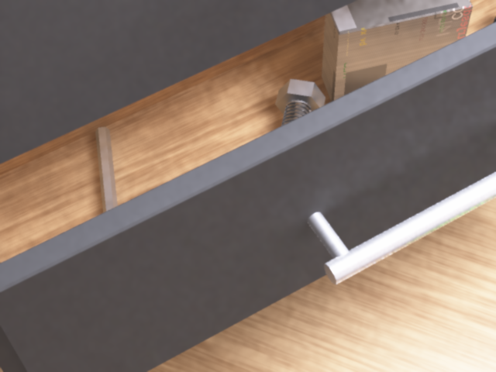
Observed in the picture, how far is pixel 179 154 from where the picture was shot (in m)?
0.57

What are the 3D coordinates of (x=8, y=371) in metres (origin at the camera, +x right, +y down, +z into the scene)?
(-0.156, 0.121, 0.620)

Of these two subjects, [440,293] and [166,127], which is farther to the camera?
[440,293]

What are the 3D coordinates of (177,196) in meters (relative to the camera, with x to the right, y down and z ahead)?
(-0.029, 0.004, 0.389)

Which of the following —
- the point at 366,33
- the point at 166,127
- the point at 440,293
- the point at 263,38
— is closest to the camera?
the point at 263,38

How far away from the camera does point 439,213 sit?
45.6 centimetres

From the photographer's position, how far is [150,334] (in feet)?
1.53

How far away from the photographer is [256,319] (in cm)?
69.8

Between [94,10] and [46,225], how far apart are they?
0.23 metres

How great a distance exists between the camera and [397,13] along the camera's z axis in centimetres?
53.6

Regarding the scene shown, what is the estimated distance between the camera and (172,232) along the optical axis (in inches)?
15.87

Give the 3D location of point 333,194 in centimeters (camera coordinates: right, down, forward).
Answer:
(4.1, 0.4, 45.5)

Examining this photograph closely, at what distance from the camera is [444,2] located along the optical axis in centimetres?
54.0

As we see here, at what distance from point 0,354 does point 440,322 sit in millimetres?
310

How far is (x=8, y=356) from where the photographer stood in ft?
1.99

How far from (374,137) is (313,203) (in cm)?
4.4

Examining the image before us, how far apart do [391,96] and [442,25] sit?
149 mm

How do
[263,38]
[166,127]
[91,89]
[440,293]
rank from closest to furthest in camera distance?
[91,89] < [263,38] < [166,127] < [440,293]

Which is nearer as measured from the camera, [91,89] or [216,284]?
[91,89]

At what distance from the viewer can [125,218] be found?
0.38 meters

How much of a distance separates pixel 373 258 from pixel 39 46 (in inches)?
7.43

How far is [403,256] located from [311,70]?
192 millimetres
